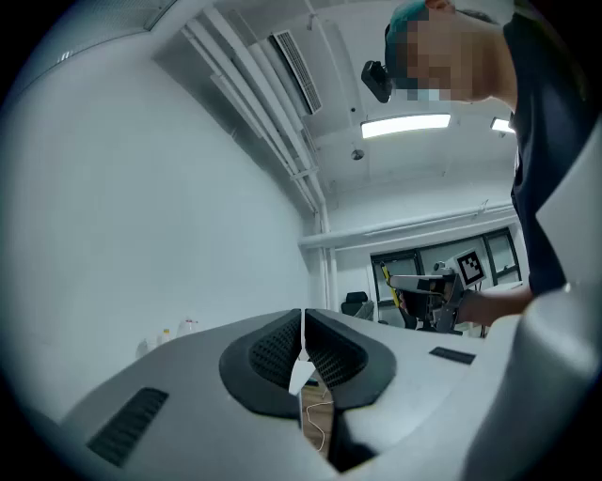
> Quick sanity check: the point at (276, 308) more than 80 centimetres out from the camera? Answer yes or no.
Yes
